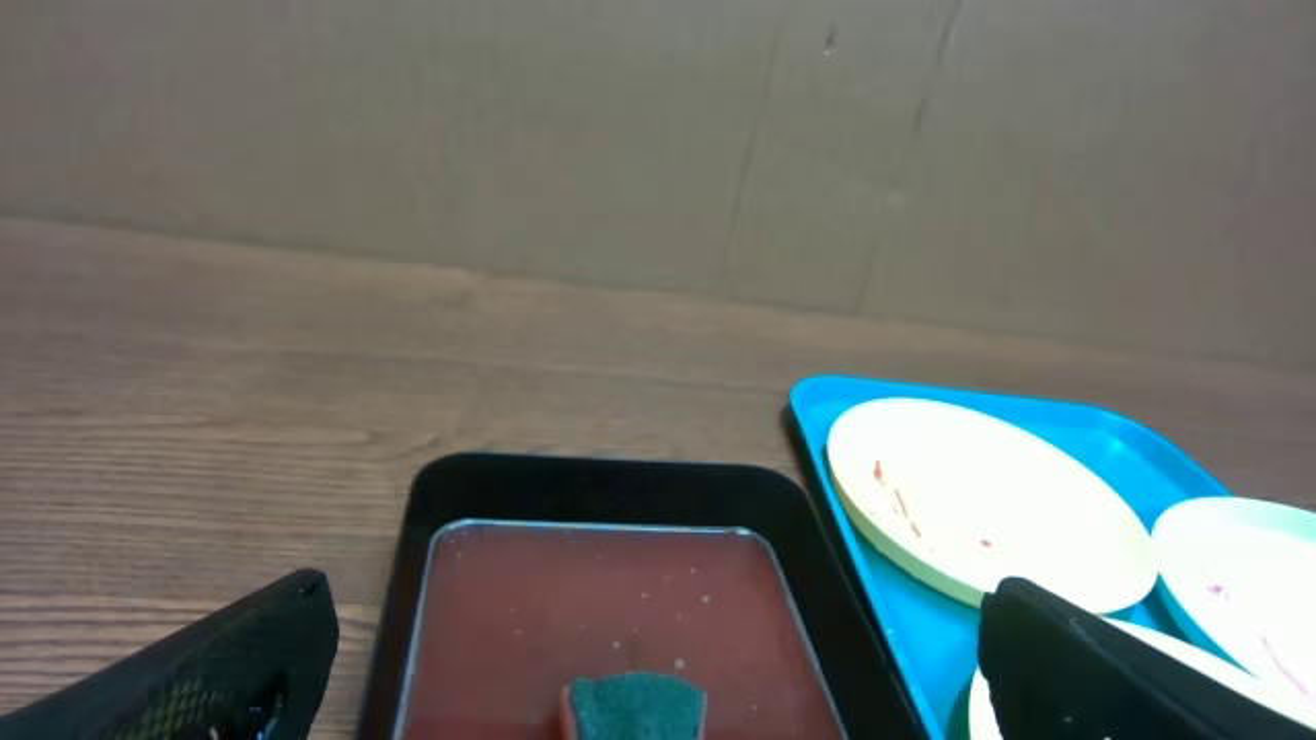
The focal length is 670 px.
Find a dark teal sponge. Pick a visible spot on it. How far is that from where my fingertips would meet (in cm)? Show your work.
Where the fingertips would meet: at (655, 608), depth ≈ 9.5 cm
Dark teal sponge: at (632, 706), depth ≈ 23.1 cm
Ahead = object depth − fingertip depth = 23.1 − 9.5 = 13.6 cm
Right of the fingertips ≈ -0.9 cm
Down from the fingertips ≈ 8.2 cm
Total distance = √(ahead² + right² + down²) = √(13.6² + (-0.9)² + 8.2²) = 15.9 cm
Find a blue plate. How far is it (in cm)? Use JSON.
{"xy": [1131, 455], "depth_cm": 50.0}
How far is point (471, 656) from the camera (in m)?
0.27
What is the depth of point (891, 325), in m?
0.65
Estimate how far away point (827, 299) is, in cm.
64.6
